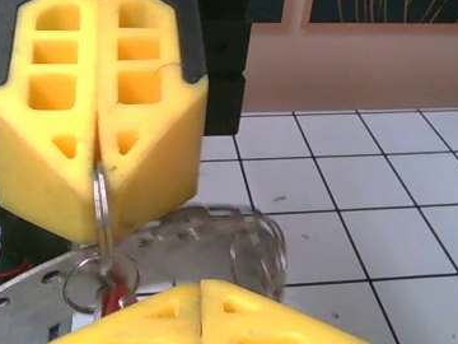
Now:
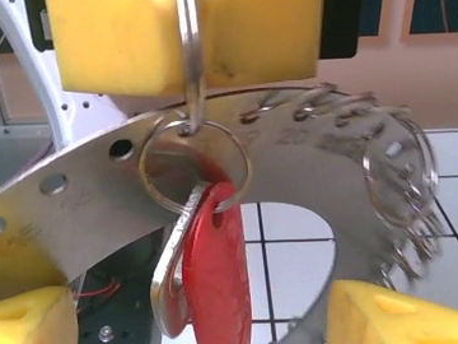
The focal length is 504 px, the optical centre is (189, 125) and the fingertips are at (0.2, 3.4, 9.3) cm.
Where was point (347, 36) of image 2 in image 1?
[230, 113]
